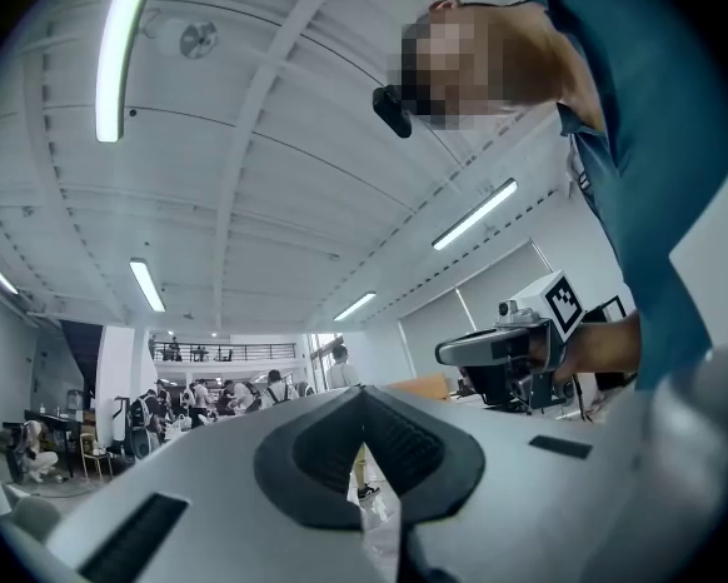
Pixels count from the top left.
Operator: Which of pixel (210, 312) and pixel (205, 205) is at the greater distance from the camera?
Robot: Pixel (210, 312)
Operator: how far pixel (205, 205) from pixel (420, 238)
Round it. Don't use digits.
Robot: Two hundred fifty-two centimetres
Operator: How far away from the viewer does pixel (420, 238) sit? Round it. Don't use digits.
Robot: Two hundred fifty-five centimetres
